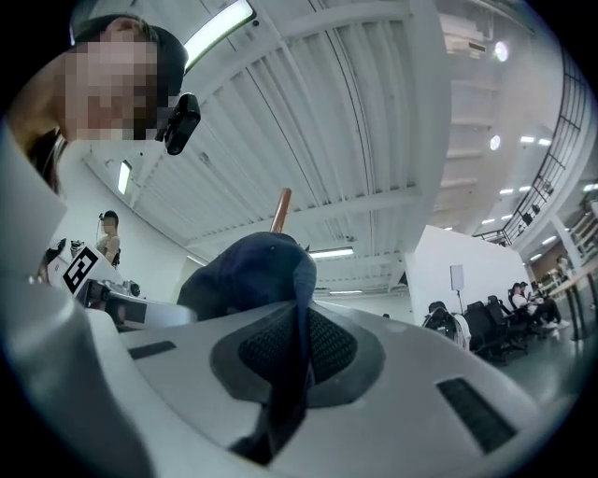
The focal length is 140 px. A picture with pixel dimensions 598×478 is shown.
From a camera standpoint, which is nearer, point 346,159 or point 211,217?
point 346,159

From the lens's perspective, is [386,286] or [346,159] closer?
[346,159]

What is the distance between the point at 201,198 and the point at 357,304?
20.744 feet

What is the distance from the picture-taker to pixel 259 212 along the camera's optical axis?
2425 mm

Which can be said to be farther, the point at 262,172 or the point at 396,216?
the point at 396,216

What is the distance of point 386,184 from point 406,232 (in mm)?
1242

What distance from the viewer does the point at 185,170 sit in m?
1.763

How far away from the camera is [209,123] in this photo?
122.1cm

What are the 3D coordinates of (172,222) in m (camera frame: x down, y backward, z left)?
(-0.346, -3.084, 3.486)

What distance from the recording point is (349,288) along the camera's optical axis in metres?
5.456

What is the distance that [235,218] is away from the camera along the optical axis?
266.1 centimetres

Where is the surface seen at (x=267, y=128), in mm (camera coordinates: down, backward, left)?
(-1152, -1287, 346)

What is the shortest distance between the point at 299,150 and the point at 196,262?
466.8cm

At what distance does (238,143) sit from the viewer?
1.437m

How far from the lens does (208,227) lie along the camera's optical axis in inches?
119.64

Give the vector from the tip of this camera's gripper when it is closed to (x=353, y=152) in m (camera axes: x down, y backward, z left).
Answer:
(-0.991, -1.304, -0.615)

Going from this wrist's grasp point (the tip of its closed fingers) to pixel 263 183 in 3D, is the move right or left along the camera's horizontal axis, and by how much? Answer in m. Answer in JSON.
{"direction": "left", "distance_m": 0.517}

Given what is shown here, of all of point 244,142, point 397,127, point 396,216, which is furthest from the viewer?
point 396,216

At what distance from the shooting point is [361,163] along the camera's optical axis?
1.505m

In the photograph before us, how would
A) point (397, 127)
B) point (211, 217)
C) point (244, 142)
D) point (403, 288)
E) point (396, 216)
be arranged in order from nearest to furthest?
point (397, 127) → point (244, 142) → point (396, 216) → point (211, 217) → point (403, 288)

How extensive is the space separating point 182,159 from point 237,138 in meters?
1.041

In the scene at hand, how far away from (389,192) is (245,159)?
1.966 meters

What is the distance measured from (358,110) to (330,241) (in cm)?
231.2

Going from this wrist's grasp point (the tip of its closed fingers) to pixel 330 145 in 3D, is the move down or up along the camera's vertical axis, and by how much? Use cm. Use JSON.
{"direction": "up", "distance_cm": 104.6}

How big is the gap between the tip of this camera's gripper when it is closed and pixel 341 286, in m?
5.919

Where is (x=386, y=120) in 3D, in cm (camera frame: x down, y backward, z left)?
(-115.2, -105.4, -86.9)

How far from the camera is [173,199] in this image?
2.331 meters
